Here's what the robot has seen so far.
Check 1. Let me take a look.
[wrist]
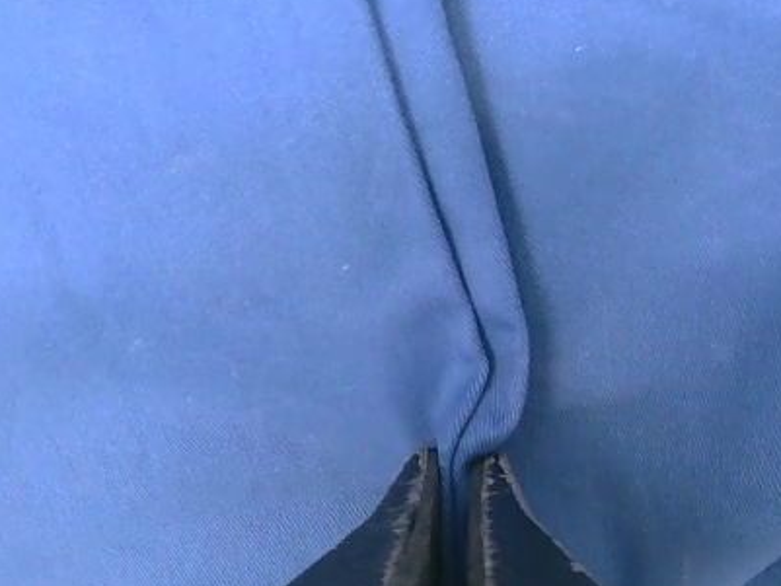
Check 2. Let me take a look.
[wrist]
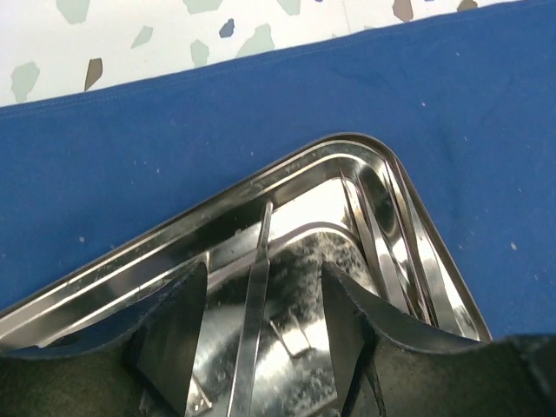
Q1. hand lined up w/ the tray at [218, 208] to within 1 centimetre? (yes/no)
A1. No.

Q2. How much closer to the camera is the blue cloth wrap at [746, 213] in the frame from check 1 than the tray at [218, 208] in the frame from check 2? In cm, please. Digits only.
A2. 5.5

